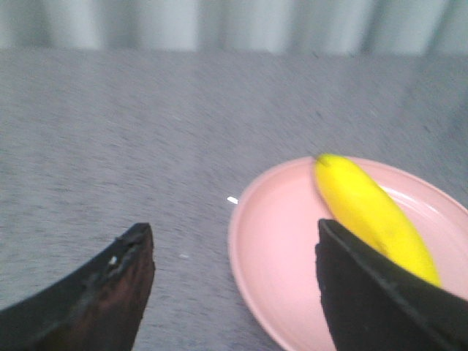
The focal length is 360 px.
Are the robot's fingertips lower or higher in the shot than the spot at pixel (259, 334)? Higher.
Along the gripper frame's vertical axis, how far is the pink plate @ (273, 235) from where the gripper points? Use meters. Down 0.087 meters.
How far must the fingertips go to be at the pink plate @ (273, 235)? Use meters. 0.180 meters.
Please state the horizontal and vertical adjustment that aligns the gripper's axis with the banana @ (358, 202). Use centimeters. Right 9.6 centimeters, down 5.4 centimeters.
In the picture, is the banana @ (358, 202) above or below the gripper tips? Above.
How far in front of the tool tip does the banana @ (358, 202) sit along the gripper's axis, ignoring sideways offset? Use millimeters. 146 millimeters.
